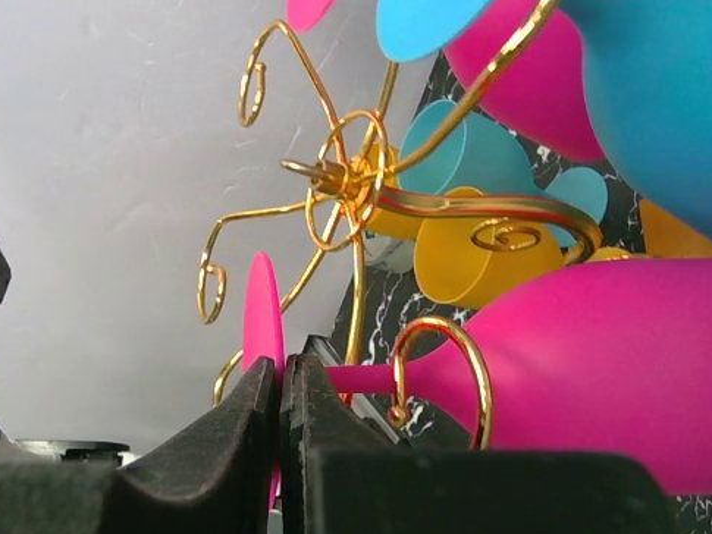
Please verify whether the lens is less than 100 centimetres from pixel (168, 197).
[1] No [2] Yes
[2]
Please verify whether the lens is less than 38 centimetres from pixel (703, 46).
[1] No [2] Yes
[2]
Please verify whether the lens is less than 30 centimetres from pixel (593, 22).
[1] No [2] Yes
[2]
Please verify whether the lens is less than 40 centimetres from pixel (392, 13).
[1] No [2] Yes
[2]
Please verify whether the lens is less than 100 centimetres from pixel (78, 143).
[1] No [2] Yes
[2]
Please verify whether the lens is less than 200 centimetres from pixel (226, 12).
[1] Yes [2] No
[1]
